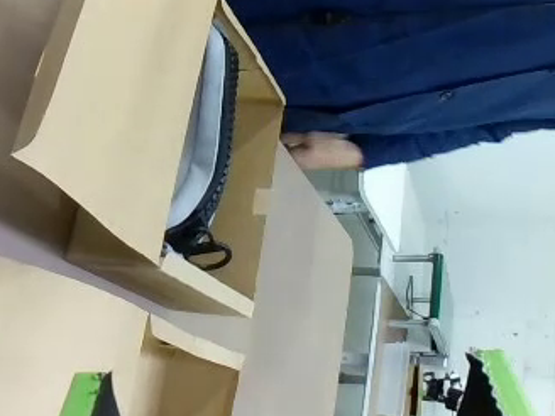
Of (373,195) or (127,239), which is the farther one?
(373,195)

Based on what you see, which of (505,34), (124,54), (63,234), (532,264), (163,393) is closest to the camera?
(124,54)

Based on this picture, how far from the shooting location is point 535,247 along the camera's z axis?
3254 millimetres

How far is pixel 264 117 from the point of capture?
63.8cm

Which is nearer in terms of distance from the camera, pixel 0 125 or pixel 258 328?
pixel 0 125

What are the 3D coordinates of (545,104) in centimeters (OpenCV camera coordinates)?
(35.5, -13.8, 75.4)

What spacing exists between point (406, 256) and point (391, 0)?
167.7 cm

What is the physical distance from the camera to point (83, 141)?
0.300 metres

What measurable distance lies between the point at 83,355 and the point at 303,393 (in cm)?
71.4

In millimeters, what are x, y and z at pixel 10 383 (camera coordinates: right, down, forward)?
(-139, 92, 292)

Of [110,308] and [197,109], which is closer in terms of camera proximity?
[110,308]

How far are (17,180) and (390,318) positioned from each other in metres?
2.068

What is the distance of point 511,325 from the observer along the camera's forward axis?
3.108 m

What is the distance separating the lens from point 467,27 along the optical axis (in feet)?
2.240

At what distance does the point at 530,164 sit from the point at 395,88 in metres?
2.504

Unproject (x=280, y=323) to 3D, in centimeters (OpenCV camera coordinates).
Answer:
(0.4, 17.1, 89.4)

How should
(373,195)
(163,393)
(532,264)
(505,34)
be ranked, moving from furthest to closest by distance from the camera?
(532,264) → (373,195) → (505,34) → (163,393)

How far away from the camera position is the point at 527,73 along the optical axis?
2.359 ft

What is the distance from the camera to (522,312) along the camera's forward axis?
3124 mm

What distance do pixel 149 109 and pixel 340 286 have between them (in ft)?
2.842

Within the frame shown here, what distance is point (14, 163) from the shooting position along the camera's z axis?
39.4cm

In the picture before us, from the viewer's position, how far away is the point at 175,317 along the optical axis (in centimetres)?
60.8

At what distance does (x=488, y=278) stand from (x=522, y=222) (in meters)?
0.391
